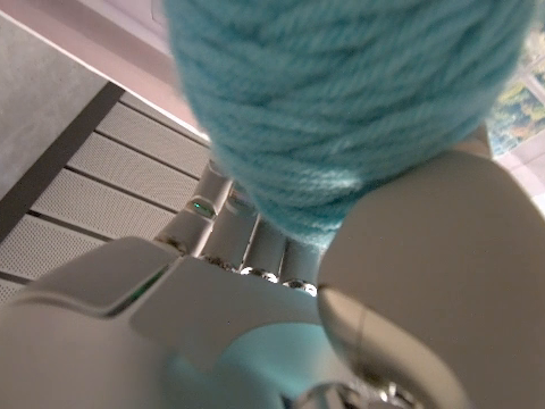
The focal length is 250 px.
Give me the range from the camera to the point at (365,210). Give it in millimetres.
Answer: around 62 mm
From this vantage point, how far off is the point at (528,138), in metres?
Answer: around 0.412 m
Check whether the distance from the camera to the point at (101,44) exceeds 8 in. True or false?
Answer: true
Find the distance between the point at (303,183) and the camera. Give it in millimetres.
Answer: around 74 mm
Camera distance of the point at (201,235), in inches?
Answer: around 4.0 in
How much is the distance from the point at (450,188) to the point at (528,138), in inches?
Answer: around 21.5 in
